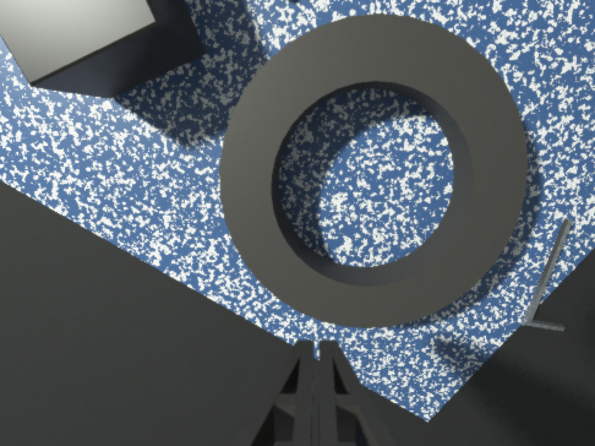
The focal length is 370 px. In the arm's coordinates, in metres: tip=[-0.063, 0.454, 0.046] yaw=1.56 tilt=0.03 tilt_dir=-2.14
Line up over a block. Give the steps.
Block: pixel (91, 31)
Where the gripper would land: (320, 281)
Offset right in the picture ≈ -0.067 m
Offset up in the picture ≈ 0.082 m
Picture right, in the arm's axes = (cos(yaw), sin(yaw)) = (cos(1.56), sin(1.56)) = (0.011, 1.000)
Picture up, in the arm's axes = (-sin(yaw), cos(yaw)) = (-1.000, 0.011)
Move = offset right × picture right + offset up × picture up = -0.067 × (0.011, 1.000) + 0.082 × (-1.000, 0.011) = (-0.083, -0.066) m
Target = tip + move = (-0.063, 0.454) + (-0.083, -0.066) = (-0.146, 0.388) m
Distance to move = √((-0.083)² + (-0.066)²) = 0.106 m
Lined up before the move (within 0.02 m)? 0.106 ≥ 0.02, so no
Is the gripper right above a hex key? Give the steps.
Hex key: pixel (545, 279)
Where the gripper would land: (320, 281)
Offset right in the picture ≈ 0.104 m
Offset up in the picture ≈ -0.005 m
Picture right, in the arm's axes = (cos(yaw), sin(yaw)) = (cos(1.56), sin(1.56)) = (0.011, 1.000)
Picture up, in the arm's axes = (-sin(yaw), cos(yaw)) = (-1.000, 0.011)
Move = offset right × picture right + offset up × picture up = 0.104 × (0.011, 1.000) + (-0.005) × (-1.000, 0.011) = (0.006, 0.104) m
Target = tip + move = (-0.063, 0.454) + (0.006, 0.104) = (-0.057, 0.558) m
Distance to move = √(0.006² + 0.104²) = 0.104 m
Lined up (within 0.02 m)? 0.104 ≥ 0.02, so no
